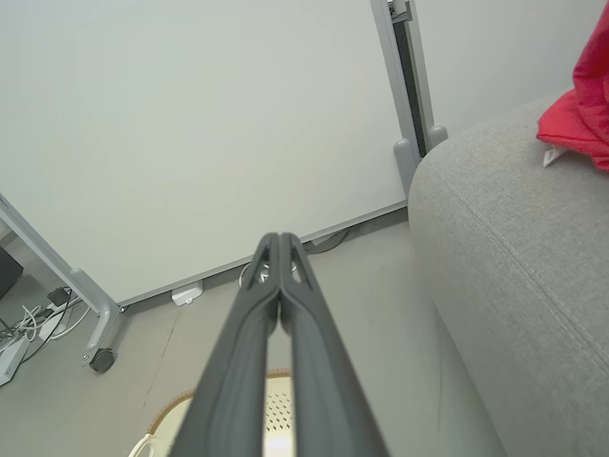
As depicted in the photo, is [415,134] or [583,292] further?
[415,134]

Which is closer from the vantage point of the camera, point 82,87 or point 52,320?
point 82,87

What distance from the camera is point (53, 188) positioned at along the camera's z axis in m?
0.706

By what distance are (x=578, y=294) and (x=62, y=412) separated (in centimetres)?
107.8

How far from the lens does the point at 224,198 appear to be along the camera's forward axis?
0.760 meters

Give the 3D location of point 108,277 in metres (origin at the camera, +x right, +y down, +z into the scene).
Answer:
(-0.577, 0.143, 0.869)

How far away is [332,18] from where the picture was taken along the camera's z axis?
1.881 feet

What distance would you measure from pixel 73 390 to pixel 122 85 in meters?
0.824

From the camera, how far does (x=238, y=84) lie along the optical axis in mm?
620

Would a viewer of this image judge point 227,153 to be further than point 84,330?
No

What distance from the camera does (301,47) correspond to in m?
0.596

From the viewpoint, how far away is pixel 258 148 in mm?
697

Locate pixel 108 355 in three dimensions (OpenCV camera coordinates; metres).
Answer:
(-0.549, 0.356, 0.825)

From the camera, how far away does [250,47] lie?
0.586m

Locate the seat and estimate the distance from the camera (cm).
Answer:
(544, 266), 23.7 cm

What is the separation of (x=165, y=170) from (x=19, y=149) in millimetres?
333

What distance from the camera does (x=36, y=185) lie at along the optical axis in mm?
697

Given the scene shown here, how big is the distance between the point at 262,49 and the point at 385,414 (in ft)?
2.258
